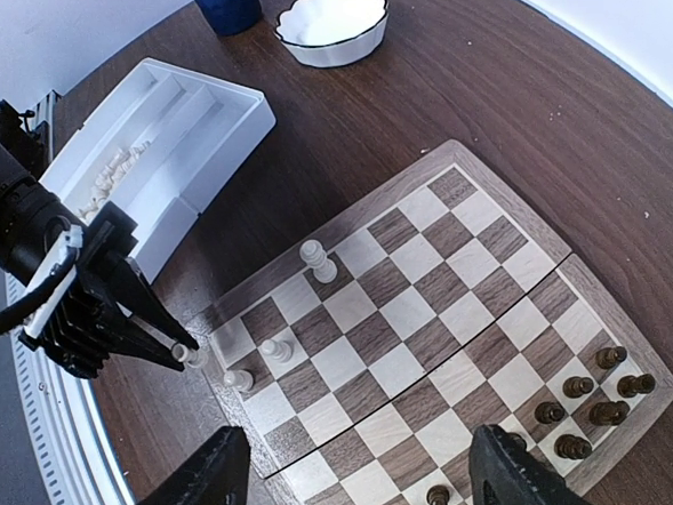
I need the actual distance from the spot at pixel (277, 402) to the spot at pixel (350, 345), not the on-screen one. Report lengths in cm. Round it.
7

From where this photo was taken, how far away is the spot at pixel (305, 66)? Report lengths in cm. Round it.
44

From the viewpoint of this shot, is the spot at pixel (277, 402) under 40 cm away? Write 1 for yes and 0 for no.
1

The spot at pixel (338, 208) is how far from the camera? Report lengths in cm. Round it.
35

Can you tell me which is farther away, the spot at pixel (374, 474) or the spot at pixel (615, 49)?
spot at pixel (615, 49)

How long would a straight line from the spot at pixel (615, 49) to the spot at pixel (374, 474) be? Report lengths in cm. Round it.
54

